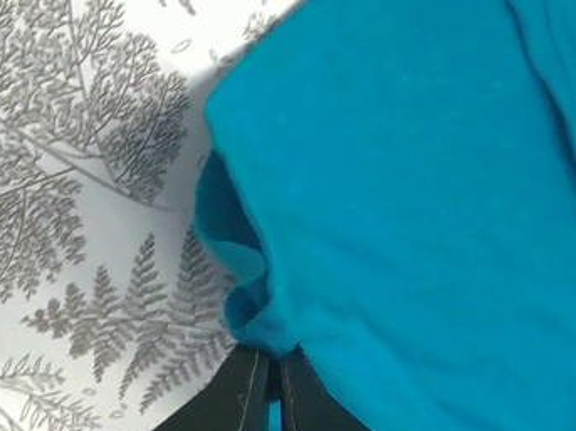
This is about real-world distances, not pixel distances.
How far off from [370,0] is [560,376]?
0.872 feet

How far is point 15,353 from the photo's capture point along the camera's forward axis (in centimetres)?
22.8

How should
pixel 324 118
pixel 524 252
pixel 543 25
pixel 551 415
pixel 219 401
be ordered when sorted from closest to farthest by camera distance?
pixel 219 401 < pixel 324 118 < pixel 543 25 < pixel 524 252 < pixel 551 415

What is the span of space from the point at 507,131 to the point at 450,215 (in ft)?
0.151

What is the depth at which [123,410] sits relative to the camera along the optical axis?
10.11 inches

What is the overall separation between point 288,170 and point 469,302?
0.133m

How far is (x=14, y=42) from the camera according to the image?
0.653 feet

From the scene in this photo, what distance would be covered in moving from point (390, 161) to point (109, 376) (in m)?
0.143

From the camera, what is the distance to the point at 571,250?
0.359 metres

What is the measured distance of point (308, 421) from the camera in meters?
0.092

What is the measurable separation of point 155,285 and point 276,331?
115 mm

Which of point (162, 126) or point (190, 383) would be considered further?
point (190, 383)

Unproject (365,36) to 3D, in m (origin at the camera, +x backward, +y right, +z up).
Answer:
(-0.253, 0.029, 0.067)

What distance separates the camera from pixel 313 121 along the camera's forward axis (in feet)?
0.840

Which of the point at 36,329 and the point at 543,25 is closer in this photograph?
the point at 36,329

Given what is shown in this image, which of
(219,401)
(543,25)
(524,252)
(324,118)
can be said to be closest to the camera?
(219,401)

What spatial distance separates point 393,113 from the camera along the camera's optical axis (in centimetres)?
27.3

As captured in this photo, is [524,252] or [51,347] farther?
[524,252]

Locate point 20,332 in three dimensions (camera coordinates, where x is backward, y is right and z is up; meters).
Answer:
(-0.227, -0.094, -0.041)

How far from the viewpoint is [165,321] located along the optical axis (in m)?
0.253

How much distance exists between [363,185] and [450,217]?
0.055 metres

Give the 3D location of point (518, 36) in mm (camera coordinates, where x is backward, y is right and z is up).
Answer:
(-292, 99, 77)

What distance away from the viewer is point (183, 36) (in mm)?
223
